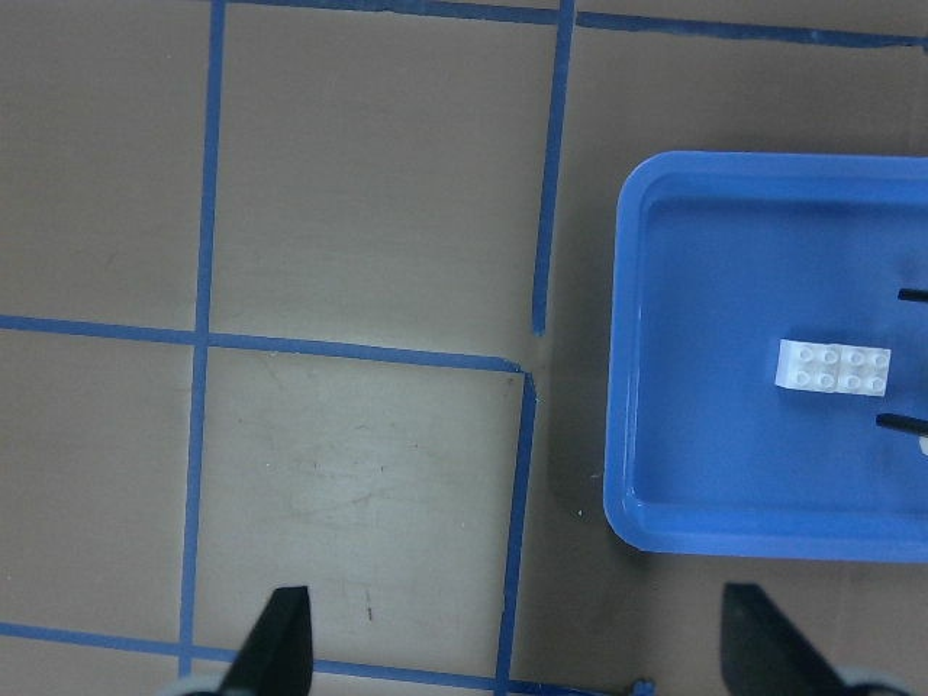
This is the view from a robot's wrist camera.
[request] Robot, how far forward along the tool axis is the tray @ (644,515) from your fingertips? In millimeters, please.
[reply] 301 mm
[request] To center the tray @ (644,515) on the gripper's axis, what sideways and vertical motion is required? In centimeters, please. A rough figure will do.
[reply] 11 cm right, 9 cm down
